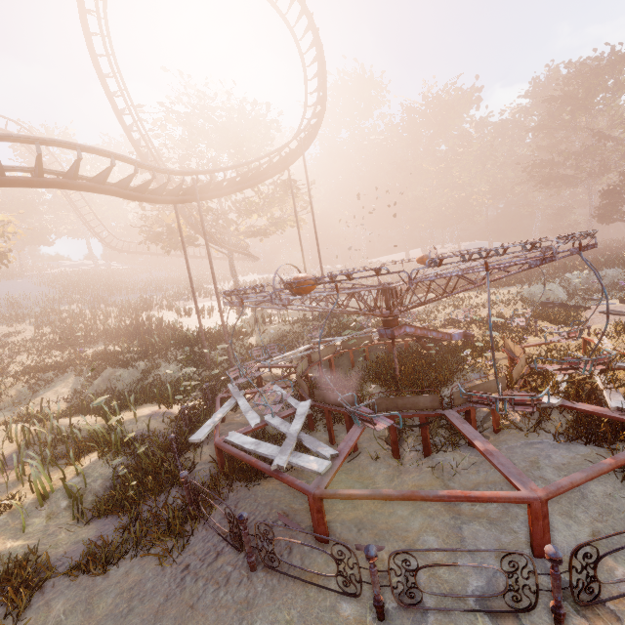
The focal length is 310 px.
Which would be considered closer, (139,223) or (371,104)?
(139,223)

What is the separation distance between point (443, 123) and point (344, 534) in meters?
74.8

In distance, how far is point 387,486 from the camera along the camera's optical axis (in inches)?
261

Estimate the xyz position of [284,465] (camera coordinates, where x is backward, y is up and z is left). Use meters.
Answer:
(-5.62, -2.75, 0.50)

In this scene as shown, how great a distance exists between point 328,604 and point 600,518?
13.9 feet

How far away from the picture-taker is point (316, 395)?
8.35 metres

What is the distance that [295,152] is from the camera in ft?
65.0

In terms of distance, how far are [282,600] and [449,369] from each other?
7946 mm

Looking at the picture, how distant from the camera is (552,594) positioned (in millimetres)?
3494

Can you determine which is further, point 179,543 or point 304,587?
point 179,543

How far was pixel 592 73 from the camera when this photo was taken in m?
43.7

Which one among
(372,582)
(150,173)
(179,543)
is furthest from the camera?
(150,173)

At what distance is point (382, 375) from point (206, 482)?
6105 millimetres

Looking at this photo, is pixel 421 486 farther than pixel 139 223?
No

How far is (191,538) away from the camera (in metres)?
5.65

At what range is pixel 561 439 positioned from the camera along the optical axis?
20.8ft

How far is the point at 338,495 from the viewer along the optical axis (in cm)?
491

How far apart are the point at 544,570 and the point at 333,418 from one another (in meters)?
6.20

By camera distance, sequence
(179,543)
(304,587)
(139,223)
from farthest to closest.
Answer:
(139,223) → (179,543) → (304,587)

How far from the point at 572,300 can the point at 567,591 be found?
21467 mm

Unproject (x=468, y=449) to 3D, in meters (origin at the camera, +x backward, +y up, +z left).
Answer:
(-7.05, -3.10, -3.51)

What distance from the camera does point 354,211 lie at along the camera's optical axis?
7394 cm

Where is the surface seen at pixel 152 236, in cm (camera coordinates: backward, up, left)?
(-2869, 695, 1466)
